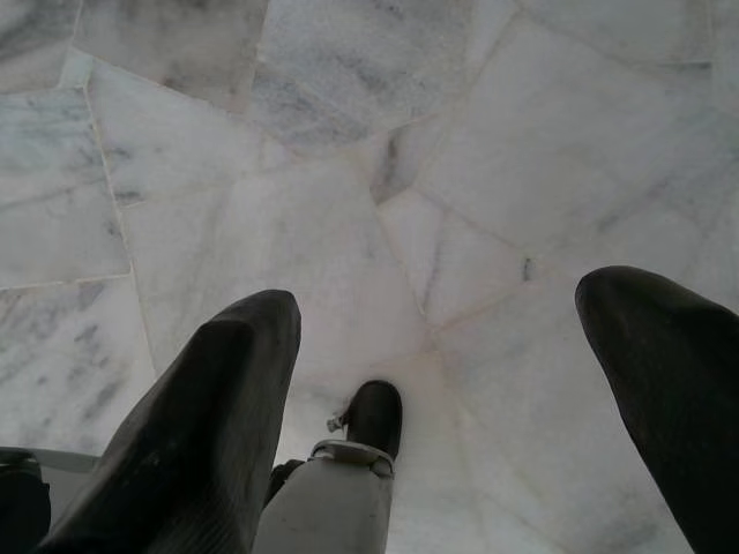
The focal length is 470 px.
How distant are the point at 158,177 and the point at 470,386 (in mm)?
556

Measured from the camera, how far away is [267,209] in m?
0.687

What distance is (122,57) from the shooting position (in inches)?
28.86

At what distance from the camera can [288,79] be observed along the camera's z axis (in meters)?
0.705

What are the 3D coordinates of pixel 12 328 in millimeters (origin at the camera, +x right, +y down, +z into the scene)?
(-543, 83, 702)

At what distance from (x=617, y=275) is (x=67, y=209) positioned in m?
0.815

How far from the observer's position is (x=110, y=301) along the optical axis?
692 millimetres

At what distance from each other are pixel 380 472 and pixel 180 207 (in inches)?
21.46

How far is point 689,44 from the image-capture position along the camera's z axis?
26.08 inches

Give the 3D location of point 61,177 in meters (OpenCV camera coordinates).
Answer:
(-0.481, -0.152, 0.721)

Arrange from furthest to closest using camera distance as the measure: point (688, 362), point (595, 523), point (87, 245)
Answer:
point (87, 245)
point (595, 523)
point (688, 362)

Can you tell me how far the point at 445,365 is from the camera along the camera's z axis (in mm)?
642

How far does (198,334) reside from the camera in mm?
72

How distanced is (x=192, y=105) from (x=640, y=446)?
76.7 centimetres

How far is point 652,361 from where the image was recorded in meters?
0.074

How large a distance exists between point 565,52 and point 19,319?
91.0 centimetres

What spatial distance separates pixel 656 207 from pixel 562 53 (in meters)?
0.259

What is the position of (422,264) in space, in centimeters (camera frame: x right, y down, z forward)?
(7.5, -1.3, 65.9)

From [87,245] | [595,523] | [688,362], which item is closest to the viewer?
[688,362]

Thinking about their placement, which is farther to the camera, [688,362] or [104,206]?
[104,206]

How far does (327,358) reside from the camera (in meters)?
0.656

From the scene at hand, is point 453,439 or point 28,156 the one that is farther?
point 28,156

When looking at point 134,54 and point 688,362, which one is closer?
point 688,362
